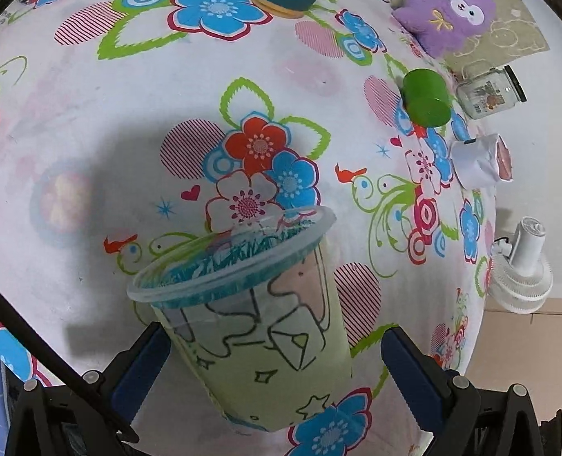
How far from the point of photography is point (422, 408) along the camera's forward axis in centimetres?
5.9

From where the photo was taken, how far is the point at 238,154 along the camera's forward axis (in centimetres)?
13.5

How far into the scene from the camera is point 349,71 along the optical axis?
0.192 meters

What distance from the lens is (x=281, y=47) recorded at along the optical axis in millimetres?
162

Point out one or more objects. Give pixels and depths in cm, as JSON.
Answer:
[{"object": "flowered tablecloth", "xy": [88, 111], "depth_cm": 9.8}]

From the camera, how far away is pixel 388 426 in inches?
6.44

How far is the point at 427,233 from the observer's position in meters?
0.206

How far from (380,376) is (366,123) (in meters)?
0.205

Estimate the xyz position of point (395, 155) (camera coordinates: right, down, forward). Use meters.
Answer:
(0.101, -0.066, 0.199)

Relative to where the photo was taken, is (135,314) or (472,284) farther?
(472,284)

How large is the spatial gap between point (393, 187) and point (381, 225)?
4.0cm

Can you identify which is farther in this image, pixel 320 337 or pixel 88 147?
pixel 88 147

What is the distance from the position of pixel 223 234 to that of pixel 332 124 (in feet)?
0.368

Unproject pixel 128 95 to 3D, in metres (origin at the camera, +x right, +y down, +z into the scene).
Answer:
(-0.086, -0.079, 0.110)

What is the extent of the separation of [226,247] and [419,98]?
22.5cm

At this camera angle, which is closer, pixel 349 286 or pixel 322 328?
pixel 322 328

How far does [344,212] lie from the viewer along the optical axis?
162 mm

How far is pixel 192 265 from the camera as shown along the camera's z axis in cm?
11.3
